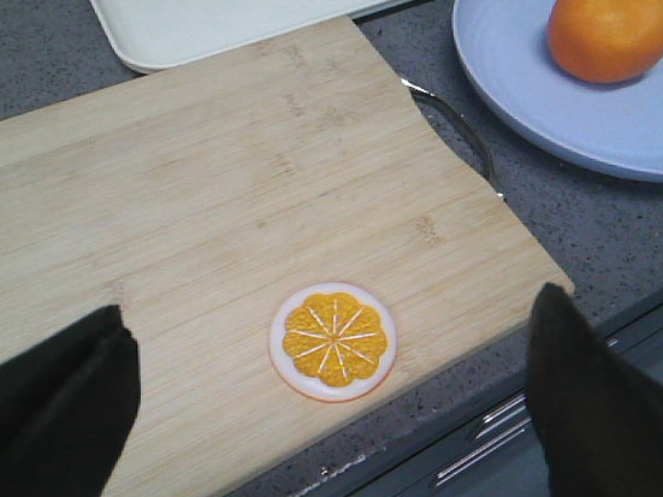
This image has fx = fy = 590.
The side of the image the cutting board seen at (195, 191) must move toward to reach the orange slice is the right.
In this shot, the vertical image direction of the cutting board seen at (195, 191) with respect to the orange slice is up.
